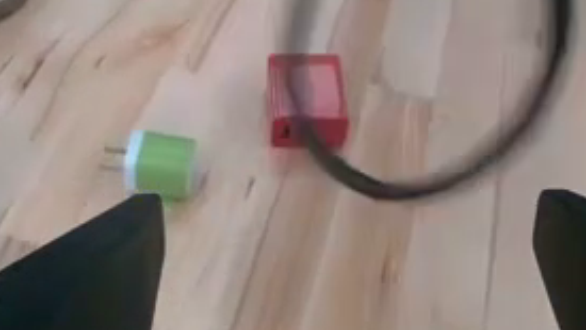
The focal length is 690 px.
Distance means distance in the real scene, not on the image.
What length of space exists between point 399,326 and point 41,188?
21.4 cm

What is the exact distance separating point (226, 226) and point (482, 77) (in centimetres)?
21.9

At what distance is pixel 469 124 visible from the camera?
456mm

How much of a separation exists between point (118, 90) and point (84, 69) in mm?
32

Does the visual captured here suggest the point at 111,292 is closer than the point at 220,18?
Yes

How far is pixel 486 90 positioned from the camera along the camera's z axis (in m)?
0.479

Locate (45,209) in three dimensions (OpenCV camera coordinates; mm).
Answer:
(-138, 24, 390)

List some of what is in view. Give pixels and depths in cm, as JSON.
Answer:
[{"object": "red block", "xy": [307, 101], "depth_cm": 42.3}]

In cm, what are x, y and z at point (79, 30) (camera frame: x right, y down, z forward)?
(-15.3, -9.7, 48.9)

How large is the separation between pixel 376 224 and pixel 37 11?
295 millimetres

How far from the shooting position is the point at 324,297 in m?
0.369

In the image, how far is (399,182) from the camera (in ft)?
1.382

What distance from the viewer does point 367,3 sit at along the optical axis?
1.751 ft

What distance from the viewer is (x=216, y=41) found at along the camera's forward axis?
0.491 metres

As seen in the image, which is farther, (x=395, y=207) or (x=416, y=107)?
(x=416, y=107)

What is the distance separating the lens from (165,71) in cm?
46.7

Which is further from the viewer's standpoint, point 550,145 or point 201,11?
point 201,11

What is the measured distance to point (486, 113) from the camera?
46.3cm
